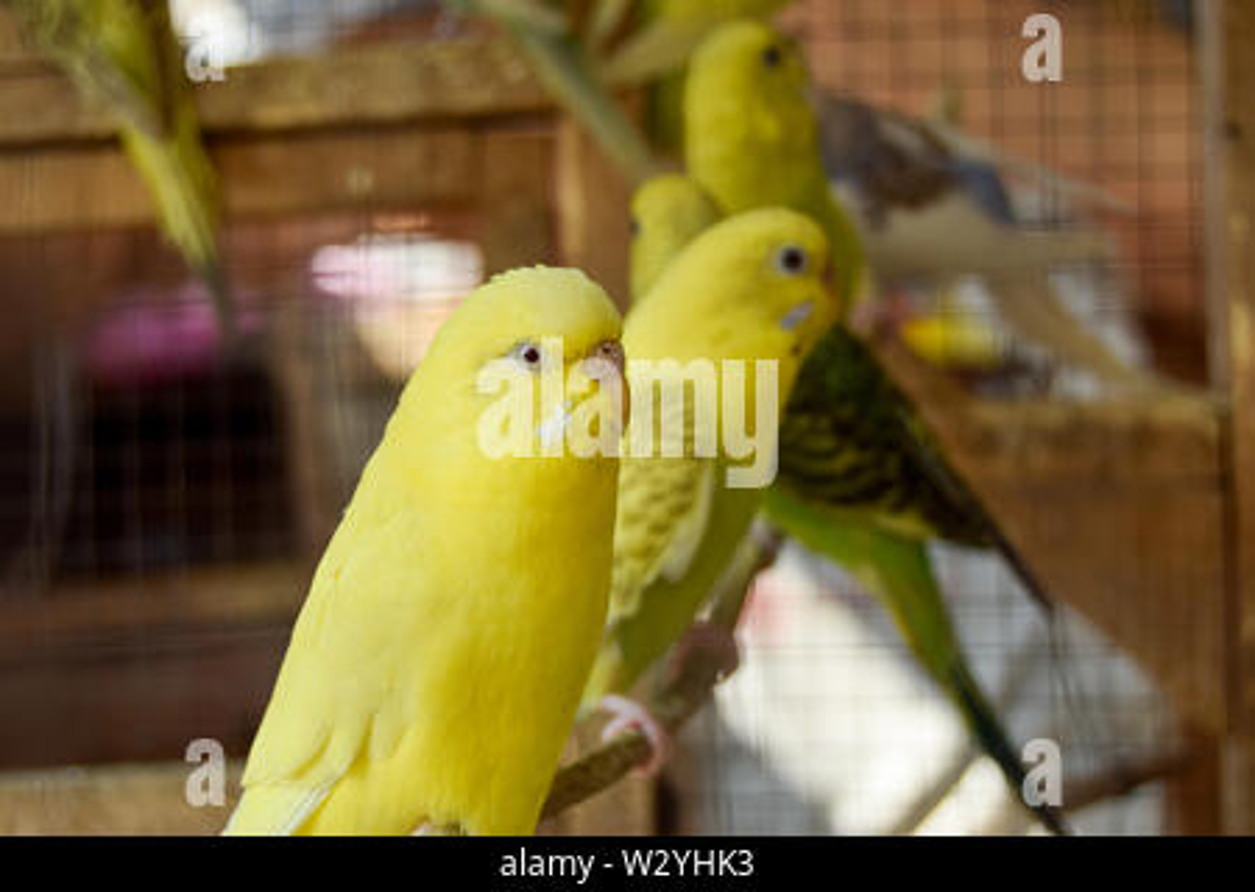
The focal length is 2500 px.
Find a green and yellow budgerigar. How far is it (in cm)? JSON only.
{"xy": [843, 383], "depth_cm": 50.6}
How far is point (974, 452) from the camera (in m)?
0.665
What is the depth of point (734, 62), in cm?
51.9
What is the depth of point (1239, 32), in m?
0.619
